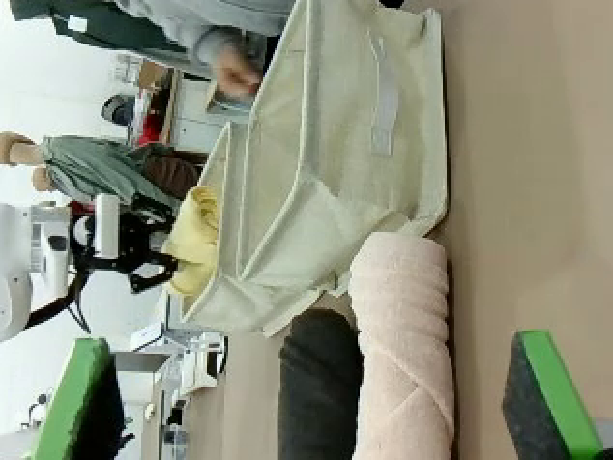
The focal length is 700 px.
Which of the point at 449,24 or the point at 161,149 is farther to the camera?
the point at 161,149

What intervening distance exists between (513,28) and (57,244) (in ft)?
1.999

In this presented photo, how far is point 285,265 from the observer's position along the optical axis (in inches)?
27.20

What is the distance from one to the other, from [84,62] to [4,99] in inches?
32.87

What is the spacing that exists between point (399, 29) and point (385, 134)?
0.407 ft

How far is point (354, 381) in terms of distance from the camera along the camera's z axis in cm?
67.9

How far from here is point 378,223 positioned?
0.571 metres

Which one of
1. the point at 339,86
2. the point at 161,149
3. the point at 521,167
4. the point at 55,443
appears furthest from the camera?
the point at 161,149

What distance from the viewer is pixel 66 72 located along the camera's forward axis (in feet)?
15.030

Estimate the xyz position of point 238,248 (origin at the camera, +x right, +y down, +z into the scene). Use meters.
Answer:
(-0.077, 0.021, 0.794)

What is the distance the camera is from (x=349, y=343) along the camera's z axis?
69.4 centimetres

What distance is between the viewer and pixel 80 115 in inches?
198.09

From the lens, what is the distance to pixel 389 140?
56.5 cm

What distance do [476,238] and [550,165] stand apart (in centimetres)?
9.9

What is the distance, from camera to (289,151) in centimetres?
76.0

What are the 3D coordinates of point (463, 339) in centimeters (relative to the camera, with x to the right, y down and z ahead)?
(11.9, 8.5, 52.3)

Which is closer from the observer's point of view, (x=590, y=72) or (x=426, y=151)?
(x=590, y=72)

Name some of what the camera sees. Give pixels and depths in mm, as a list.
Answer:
- pink towel [403,377]: 495 mm
- grey towel [316,435]: 648 mm
